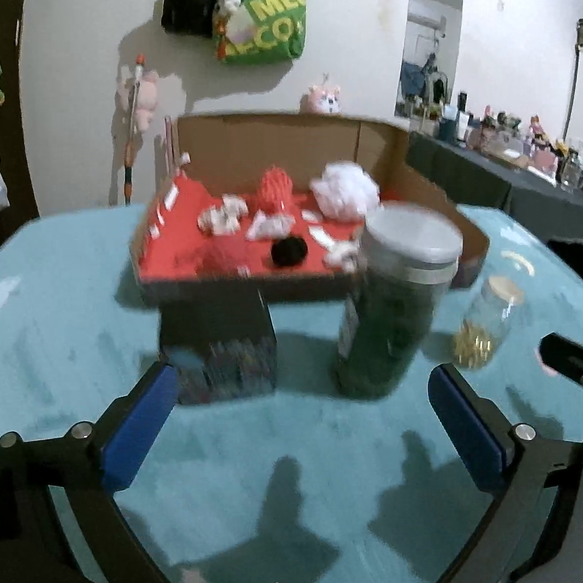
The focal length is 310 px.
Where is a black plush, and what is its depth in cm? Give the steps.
Location: (288, 251)
Opposite edges: (271, 257), (307, 245)
Span in pixels = sqrt((307 - 271)^2 + (257 - 245)^2) = 38 px
Actual span ≈ 3.8 cm
Depth = focal length * actual span / span in pixels = 310 * 3.8 / 38 = 31.0 cm
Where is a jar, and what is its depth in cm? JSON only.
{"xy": [409, 249], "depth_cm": 13.5}
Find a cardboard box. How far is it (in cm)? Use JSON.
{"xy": [230, 150], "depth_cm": 42.7}
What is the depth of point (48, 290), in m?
0.259
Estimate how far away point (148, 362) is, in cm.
21.2
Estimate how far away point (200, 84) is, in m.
0.979
